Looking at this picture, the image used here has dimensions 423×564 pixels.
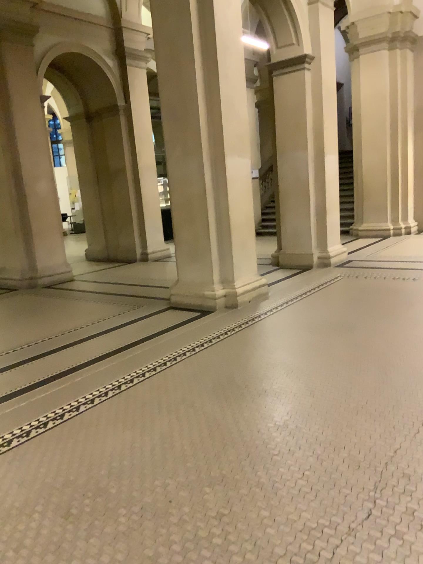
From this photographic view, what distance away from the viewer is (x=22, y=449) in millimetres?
2713

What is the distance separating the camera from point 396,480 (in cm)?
215

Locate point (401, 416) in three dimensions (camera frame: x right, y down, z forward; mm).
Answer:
(1098, 811, 2707)

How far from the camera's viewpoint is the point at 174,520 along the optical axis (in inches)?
79.6

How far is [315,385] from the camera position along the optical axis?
10.6 feet

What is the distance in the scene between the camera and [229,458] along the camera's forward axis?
244cm

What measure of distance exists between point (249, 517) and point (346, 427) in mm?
897

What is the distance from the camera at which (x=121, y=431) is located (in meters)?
2.82

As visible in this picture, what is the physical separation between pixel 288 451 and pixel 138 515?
83 cm

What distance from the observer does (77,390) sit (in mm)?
3504

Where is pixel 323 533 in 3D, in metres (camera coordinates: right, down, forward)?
(0.45, 1.02, 1.87)

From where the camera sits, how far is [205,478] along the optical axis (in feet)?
7.52

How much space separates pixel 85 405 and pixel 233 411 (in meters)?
1.04

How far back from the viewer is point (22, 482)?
2.38 meters

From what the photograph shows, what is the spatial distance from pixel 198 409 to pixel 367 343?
5.58 feet

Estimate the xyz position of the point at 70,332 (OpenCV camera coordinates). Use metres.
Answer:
(-1.49, 0.60, 4.98)
